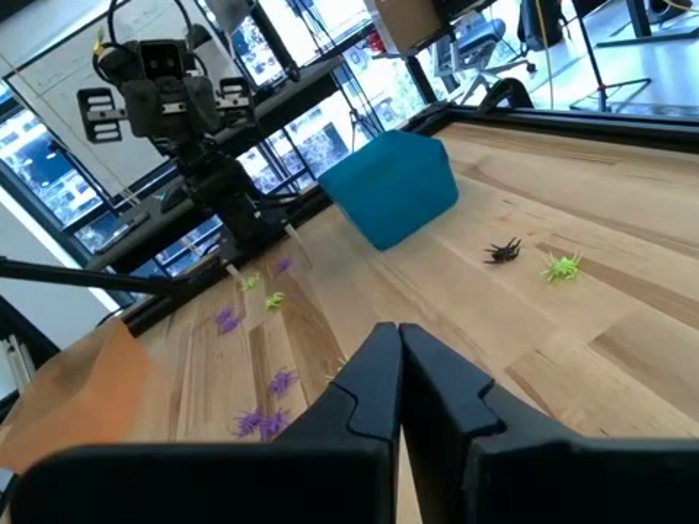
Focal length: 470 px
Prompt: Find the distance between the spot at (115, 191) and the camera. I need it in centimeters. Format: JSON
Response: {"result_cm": 314.2}

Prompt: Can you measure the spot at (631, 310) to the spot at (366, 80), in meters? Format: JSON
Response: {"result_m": 3.457}

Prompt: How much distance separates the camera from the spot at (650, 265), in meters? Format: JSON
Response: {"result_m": 0.299}

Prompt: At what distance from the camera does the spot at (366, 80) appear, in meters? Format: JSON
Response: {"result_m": 3.456}

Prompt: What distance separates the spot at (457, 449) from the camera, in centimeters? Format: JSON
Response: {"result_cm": 6.3}

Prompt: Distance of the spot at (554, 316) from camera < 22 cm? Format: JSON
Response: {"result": false}

